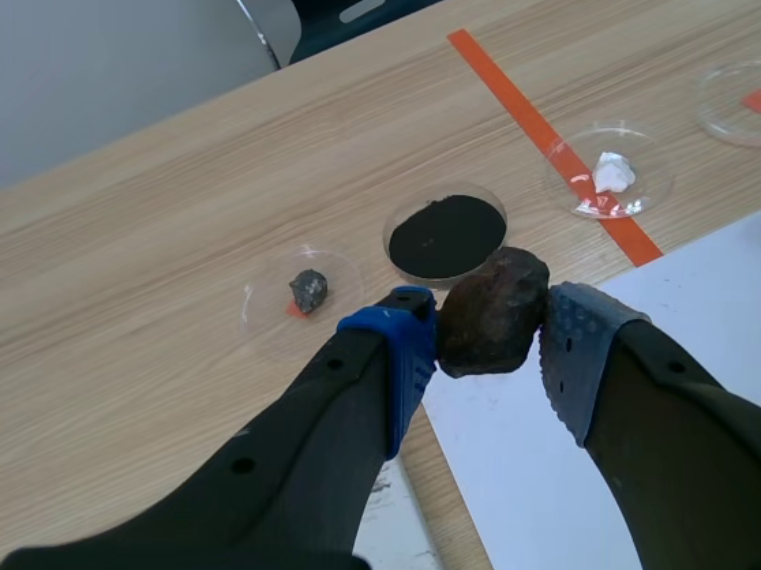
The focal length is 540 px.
Input: After a horizontal flip of the picture, which one should I tell a viewer is the rightmost, the grey stone or the mineral?
Output: the grey stone
Input: Suppose we store range-from-camera for the mineral and the grey stone. Which gets the maximum of the two ranges, the mineral or the grey stone?
Output: the grey stone
Input: If a depth cutoff kept only the closer of the mineral and the grey stone, would the mineral be cut out?
Output: no
Input: If things can only be pushed leftward in the camera's view, which of the mineral or the grey stone should be pushed to widen the gap between them?
Output: the grey stone
